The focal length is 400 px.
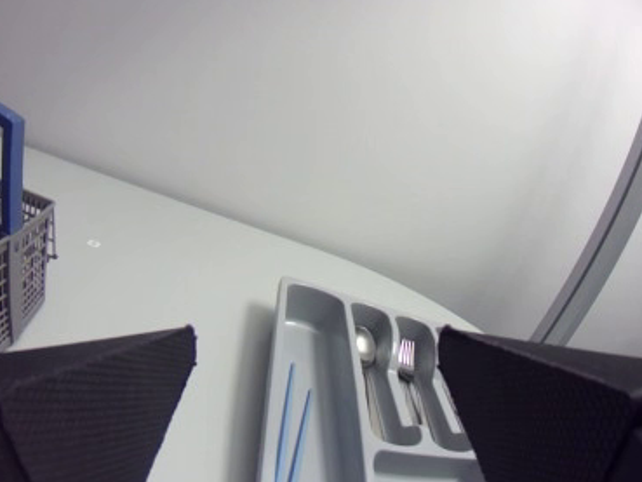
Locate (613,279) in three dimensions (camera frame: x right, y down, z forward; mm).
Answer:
(802, 108, 868)

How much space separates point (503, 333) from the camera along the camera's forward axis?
3.017 feet

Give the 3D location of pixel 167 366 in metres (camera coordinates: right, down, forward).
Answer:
(-0.035, 0.029, 0.084)

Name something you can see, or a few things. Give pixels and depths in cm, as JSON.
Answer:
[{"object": "organizer", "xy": [305, 334], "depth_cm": 49.7}]

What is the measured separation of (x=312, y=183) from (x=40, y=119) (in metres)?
0.615

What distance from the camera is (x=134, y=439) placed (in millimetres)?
67

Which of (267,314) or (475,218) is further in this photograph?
(475,218)

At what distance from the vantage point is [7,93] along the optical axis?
0.638 metres

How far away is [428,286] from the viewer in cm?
85.7

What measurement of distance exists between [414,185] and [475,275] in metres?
0.267

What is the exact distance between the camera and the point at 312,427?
0.356 metres

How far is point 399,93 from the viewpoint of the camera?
0.699 meters

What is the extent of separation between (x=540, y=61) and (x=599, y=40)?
0.636 feet

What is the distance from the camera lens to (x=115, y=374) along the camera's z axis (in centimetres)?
6.2

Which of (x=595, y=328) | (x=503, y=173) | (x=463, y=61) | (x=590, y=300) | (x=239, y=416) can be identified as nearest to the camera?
(x=239, y=416)

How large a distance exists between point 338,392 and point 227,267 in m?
0.276

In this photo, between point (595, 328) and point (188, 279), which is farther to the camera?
point (595, 328)

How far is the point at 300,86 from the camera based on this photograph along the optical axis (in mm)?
688
